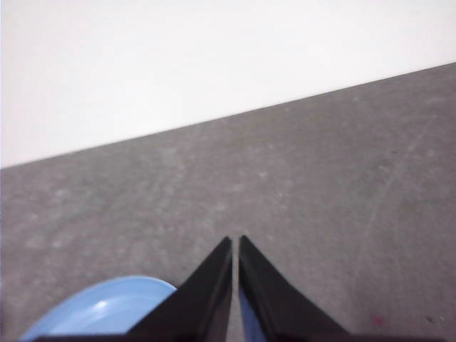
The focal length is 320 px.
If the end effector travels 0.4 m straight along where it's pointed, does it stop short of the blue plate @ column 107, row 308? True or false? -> False
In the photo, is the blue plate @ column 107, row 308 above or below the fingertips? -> Below
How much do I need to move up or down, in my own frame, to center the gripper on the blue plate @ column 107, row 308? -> Down by 0.188 m
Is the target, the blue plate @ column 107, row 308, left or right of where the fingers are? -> Left
